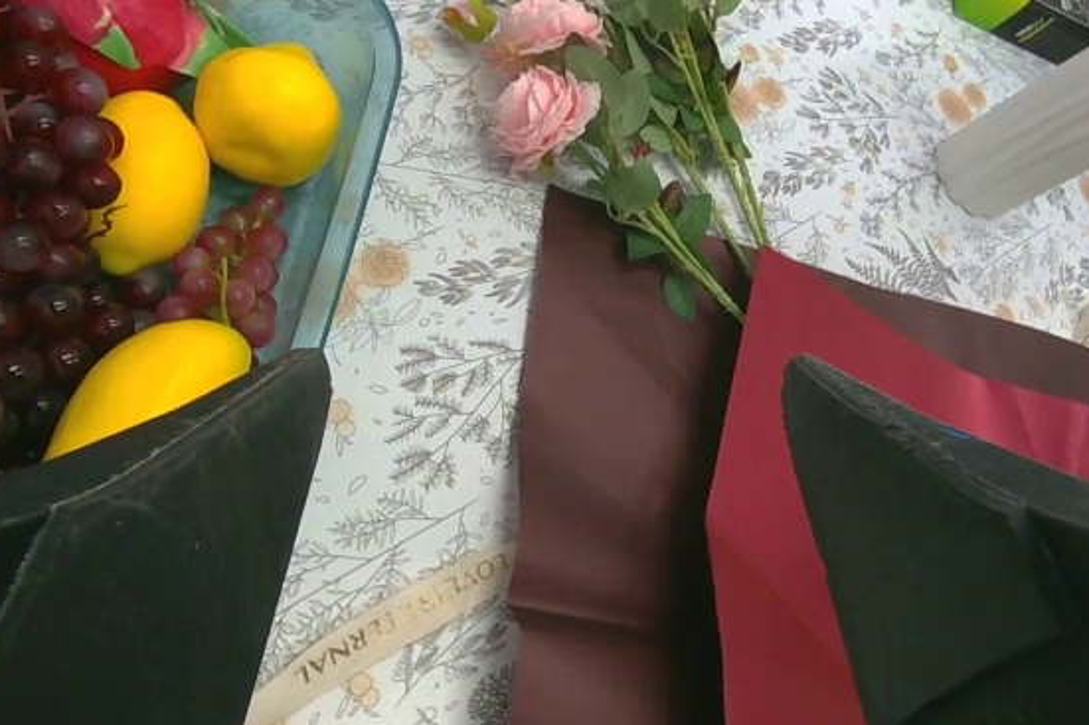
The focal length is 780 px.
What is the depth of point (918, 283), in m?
0.613
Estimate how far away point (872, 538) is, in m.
0.107
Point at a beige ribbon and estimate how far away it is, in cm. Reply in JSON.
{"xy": [368, 635], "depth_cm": 36.7}
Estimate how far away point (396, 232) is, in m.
0.455
